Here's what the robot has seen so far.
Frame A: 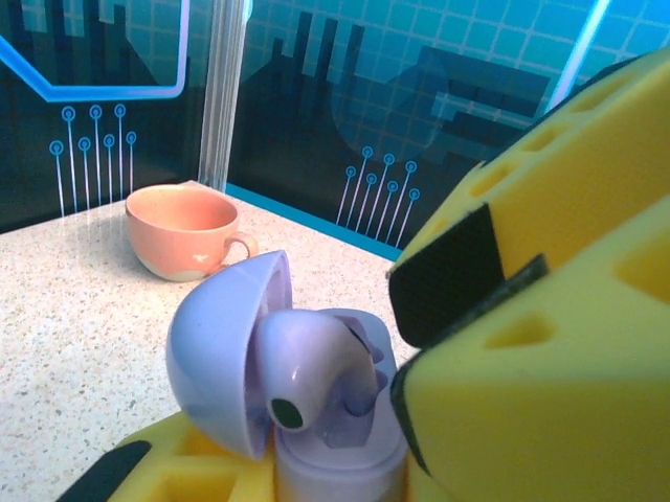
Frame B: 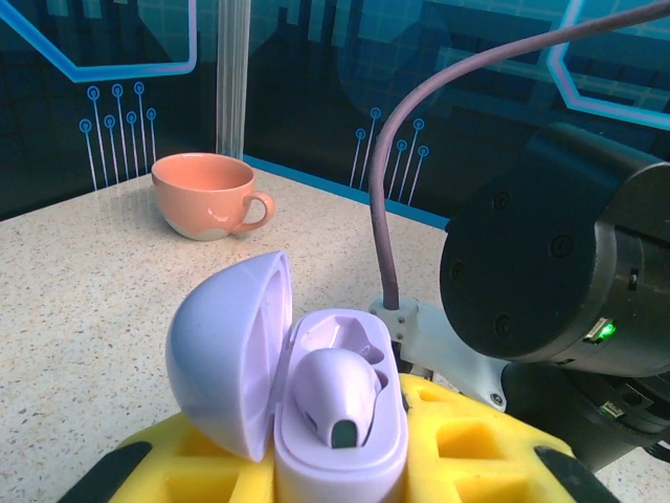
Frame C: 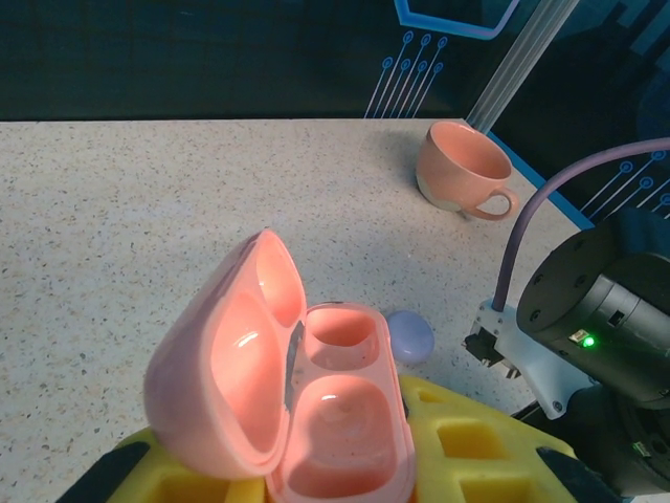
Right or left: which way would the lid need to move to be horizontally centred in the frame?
Right.
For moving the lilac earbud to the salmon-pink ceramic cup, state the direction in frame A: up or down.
Up.
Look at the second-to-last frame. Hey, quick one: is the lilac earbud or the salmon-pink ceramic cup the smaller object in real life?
The lilac earbud.
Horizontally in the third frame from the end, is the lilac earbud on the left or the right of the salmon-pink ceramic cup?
Right.
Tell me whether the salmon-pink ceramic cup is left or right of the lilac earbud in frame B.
Left.
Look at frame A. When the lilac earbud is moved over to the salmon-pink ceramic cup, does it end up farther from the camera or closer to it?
Farther.
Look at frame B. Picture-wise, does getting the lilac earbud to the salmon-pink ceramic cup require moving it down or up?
Up.
